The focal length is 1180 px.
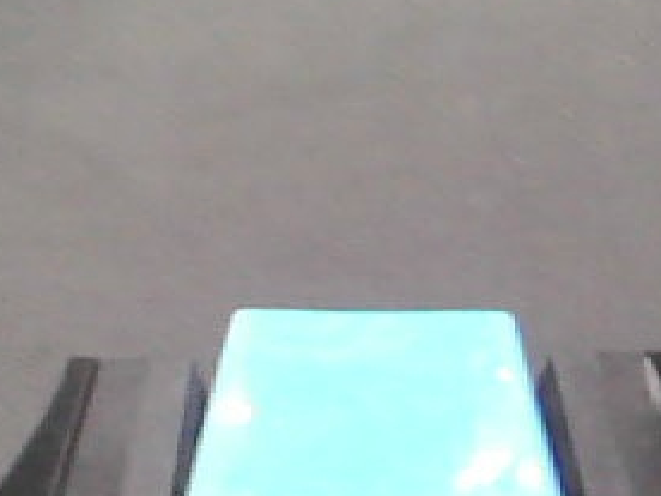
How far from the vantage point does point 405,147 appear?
1.900ft

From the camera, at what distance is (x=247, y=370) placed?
10.5cm

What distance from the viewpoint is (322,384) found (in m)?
0.103

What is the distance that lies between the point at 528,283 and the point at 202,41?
278mm

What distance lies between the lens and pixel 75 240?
568mm

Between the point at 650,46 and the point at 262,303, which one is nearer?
the point at 262,303

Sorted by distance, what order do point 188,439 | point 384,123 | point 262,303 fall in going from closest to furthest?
point 188,439 < point 262,303 < point 384,123

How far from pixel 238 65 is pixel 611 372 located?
0.567 meters

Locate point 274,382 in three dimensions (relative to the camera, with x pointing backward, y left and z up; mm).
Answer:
(-104, 5, -11)

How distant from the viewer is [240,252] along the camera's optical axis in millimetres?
543

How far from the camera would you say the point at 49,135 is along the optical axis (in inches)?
25.03

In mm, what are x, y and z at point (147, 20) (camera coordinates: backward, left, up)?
(-711, 112, 138)

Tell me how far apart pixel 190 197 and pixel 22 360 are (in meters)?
0.113

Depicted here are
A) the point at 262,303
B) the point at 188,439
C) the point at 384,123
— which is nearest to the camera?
the point at 188,439

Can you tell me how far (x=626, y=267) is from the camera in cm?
49.5

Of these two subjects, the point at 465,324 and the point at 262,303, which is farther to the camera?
the point at 262,303

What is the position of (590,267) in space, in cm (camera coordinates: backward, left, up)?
(-49.8, -10.9, -0.8)

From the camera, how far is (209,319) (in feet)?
1.691

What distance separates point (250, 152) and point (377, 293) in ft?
0.413

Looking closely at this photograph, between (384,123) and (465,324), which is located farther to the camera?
(384,123)

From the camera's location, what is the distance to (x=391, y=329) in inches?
4.37

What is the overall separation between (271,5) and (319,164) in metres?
0.161
